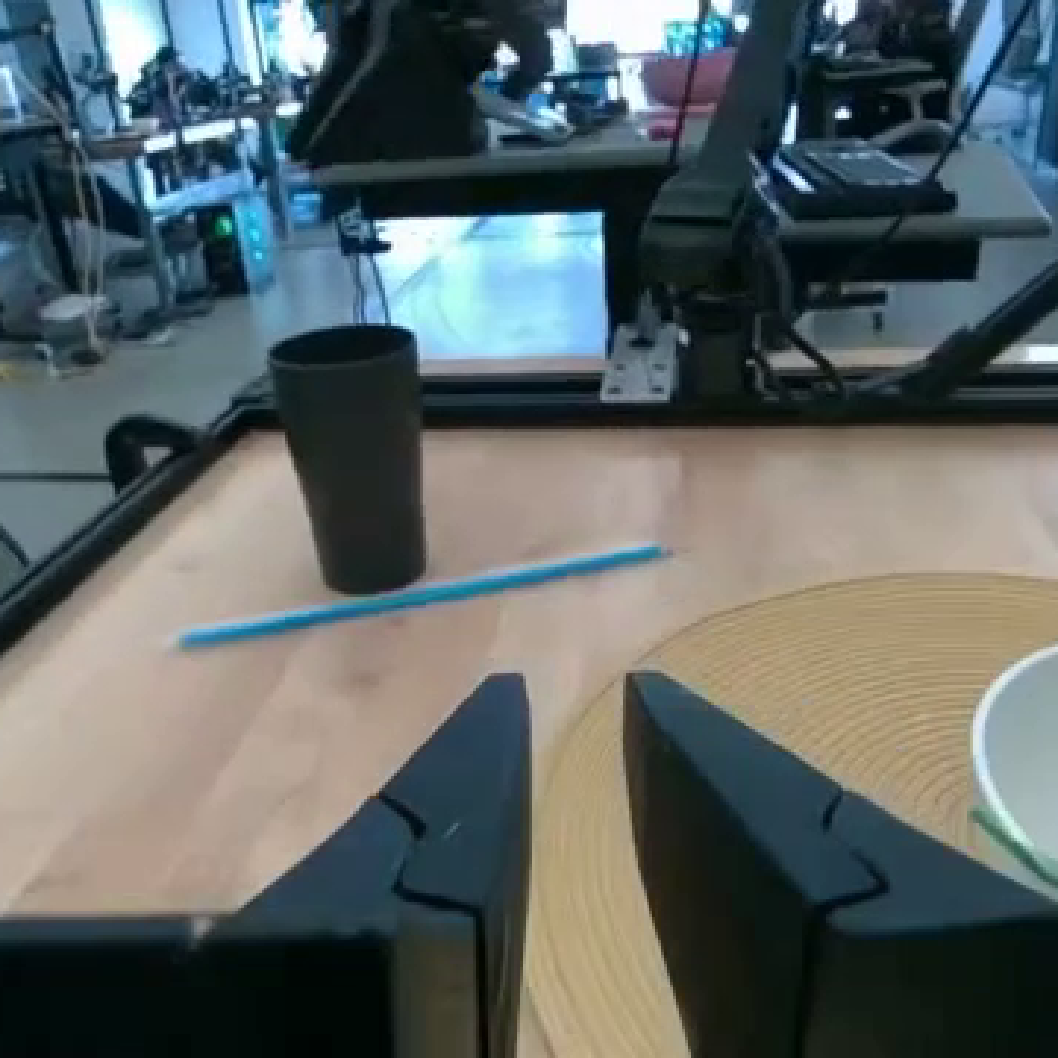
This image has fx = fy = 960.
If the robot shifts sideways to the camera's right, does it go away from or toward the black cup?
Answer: away from
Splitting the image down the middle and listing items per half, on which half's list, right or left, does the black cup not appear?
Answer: right
